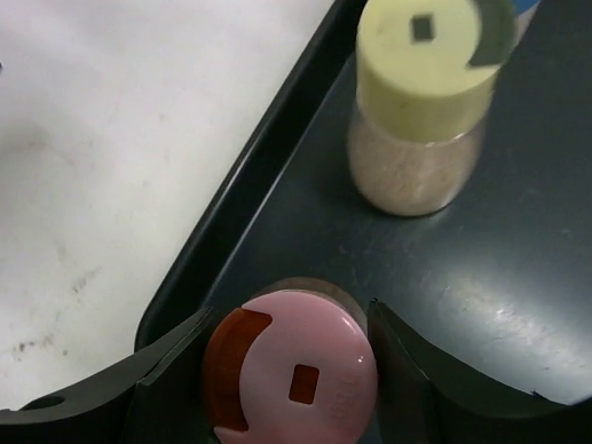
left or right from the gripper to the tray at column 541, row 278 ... right
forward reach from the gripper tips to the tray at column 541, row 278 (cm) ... 5.1
